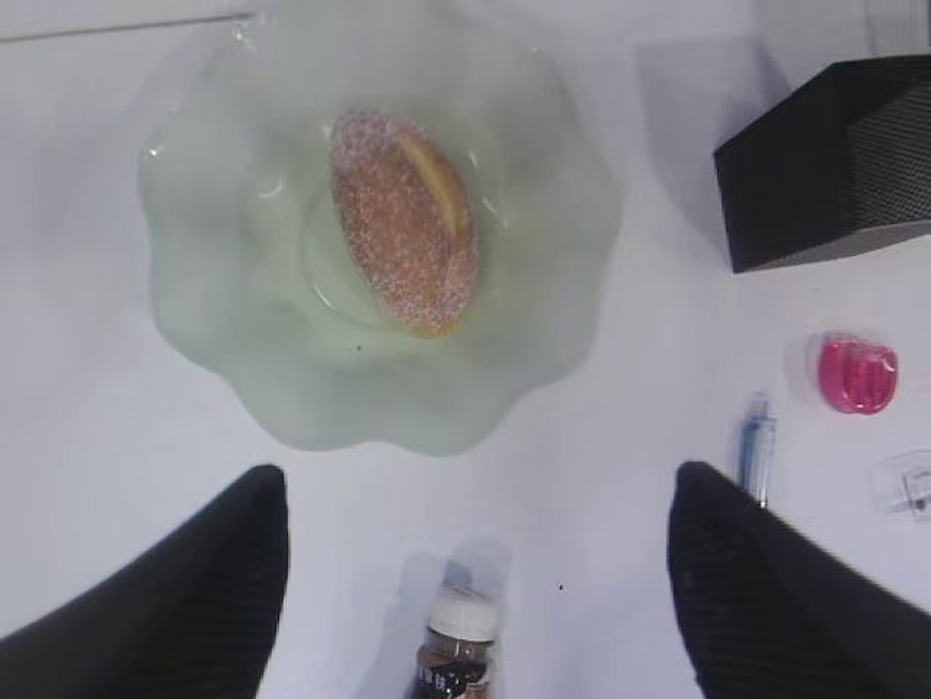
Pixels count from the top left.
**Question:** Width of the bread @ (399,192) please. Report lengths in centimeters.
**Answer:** about 5.9 cm

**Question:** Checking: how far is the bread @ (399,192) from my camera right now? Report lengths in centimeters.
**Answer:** about 31.8 cm

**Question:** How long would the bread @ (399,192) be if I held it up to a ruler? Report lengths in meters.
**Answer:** about 0.112 m

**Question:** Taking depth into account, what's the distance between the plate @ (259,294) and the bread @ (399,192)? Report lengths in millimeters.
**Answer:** about 95 mm

